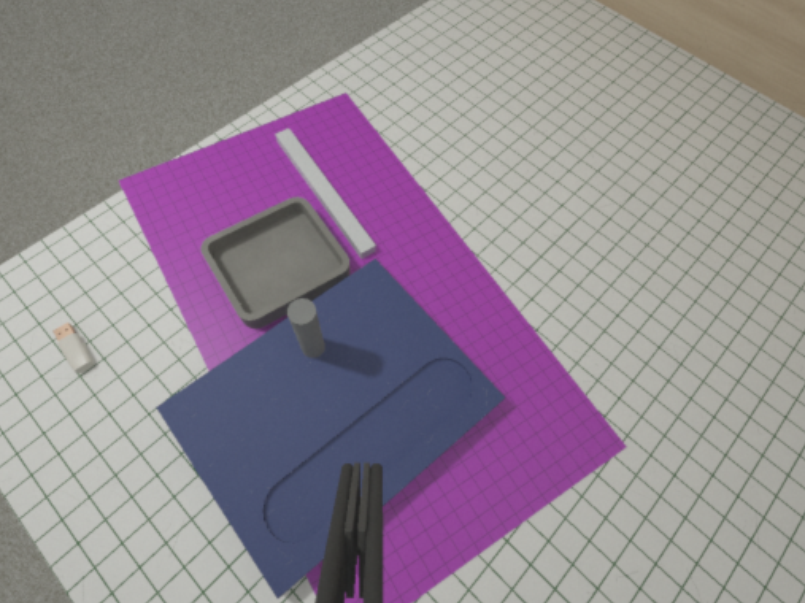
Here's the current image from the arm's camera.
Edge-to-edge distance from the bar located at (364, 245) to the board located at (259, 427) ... 0.013 metres
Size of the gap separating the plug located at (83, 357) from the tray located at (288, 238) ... 0.107 metres
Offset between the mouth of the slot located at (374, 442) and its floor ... 0.003 metres
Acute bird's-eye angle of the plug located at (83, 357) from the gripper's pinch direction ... 52°
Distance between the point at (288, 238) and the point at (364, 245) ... 0.066 metres
